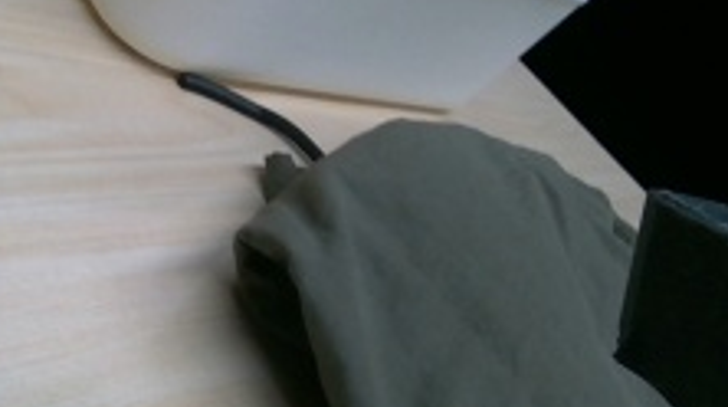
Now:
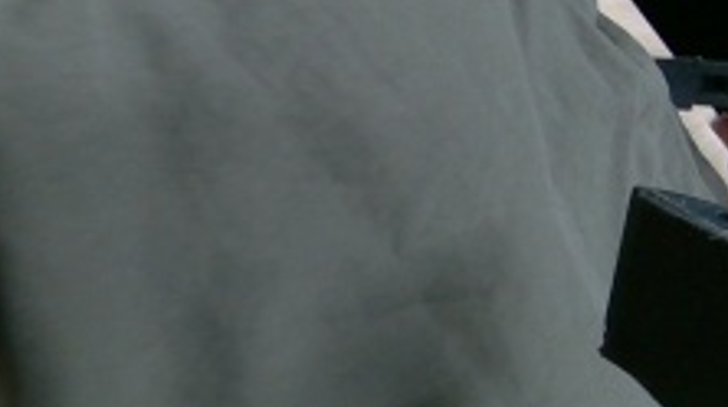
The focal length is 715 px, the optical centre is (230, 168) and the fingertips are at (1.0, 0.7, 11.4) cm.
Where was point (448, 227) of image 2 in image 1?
[540, 359]
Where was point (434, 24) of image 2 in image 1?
[520, 241]
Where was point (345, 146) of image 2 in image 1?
[479, 314]
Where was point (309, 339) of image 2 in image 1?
out of view
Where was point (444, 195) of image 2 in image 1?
[536, 341]
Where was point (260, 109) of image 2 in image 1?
[433, 296]
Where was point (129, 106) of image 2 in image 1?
[371, 297]
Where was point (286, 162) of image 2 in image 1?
[450, 324]
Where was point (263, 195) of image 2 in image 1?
[445, 344]
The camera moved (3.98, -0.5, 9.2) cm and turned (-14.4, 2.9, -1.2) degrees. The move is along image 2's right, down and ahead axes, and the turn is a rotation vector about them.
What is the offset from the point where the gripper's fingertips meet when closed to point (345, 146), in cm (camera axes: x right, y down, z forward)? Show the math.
In image 1: (479, 314)
Lens distortion: small
Without the rotation = (479, 314) rotated by (14.4, -2.9, 1.2) degrees = (433, 136)
Parallax in x = 433 - 345 = 88 px
Pixels from centre = 433 - 230 = 203 px
Depth = (focal length * move right - pixels from centre * move ahead) / parallax = (715 * 3.98 - 203 * 9.2) / 88 = (2845.7 - 1867.6) / 88 = 978.1 / 88 = 11.1 cm
Right of the camera = (x - centre x) * depth / focal length = (345 - 230) * 11.1 / 715 = 1.8 cm
Down from the camera = (y - centre y) * depth / focal length = (146 - 168) * 11.1 / 715 = -0.3 cm
Offset = (right, down, depth) - fingertips = (1.8, -0.3, 11.1) - (1.0, 0.7, 11.4) = (0.8, -1.0, -0.3) cm
Between the fingers? maybe
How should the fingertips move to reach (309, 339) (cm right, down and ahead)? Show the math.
In image 1: out of view, so can't triangulate
Depth ~ 9.5 cm
Right of the camera = (x - centre x) * depth / focal length = (309 - 230) * 9.5 / 715 = 1.0 cm
Down from the camera = (y - centre y) * depth / focal length = (339 - 168) * 9.5 / 715 = 2.3 cm
Offset = (right, down, depth) - fingertips = (1.0, 2.3, 9.5) - (1.0, 0.7, 11.4) = (0.0, 1.6, -1.9) cm
Between the fingers? yes
